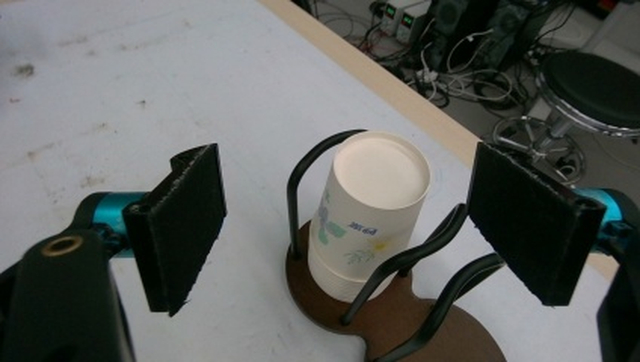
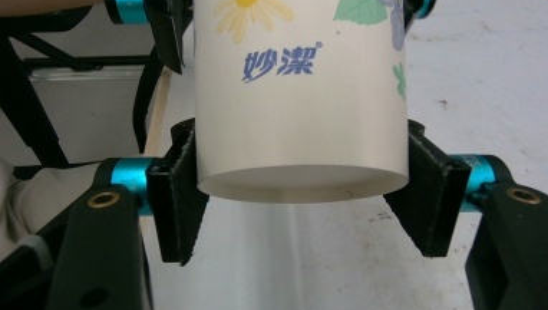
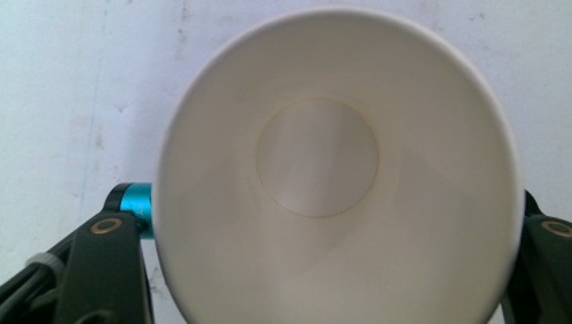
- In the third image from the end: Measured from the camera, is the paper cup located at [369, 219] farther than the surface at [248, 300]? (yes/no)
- no
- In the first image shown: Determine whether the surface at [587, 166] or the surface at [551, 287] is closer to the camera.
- the surface at [551, 287]
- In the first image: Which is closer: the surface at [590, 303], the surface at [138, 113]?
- the surface at [590, 303]
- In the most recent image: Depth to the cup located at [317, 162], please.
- 10.9 centimetres
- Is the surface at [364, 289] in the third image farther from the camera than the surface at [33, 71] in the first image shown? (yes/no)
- no
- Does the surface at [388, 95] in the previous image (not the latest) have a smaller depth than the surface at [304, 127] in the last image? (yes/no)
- yes
